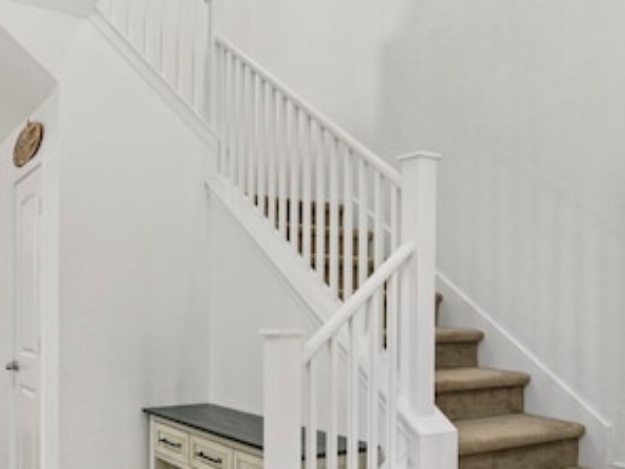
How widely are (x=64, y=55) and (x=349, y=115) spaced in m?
1.85

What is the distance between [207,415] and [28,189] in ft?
5.66

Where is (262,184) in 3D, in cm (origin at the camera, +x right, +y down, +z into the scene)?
(-27, -24, 331)

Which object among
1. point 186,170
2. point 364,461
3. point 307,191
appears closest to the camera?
point 364,461

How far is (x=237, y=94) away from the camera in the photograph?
3569 millimetres

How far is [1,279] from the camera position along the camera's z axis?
405 centimetres

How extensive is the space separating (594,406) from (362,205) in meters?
1.39

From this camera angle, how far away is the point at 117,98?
329cm

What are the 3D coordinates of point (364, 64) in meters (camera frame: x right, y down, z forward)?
(0.28, -1.02, 4.22)

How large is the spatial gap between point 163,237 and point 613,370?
7.16 ft

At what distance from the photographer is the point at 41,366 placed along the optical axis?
309cm

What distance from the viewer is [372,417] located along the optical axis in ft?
7.39

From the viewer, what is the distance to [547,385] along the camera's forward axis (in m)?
3.18

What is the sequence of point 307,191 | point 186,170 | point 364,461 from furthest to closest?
point 186,170
point 307,191
point 364,461

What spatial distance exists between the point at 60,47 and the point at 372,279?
201 centimetres

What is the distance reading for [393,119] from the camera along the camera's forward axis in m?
4.01

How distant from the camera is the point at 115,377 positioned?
122 inches

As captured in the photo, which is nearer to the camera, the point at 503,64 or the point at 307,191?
the point at 307,191

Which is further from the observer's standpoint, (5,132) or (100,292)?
(5,132)

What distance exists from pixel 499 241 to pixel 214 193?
1.48 metres

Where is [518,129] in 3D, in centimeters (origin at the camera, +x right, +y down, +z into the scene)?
(96, -48, 343)

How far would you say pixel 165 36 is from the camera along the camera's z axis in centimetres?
452

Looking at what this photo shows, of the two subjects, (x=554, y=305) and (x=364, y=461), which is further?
(x=554, y=305)
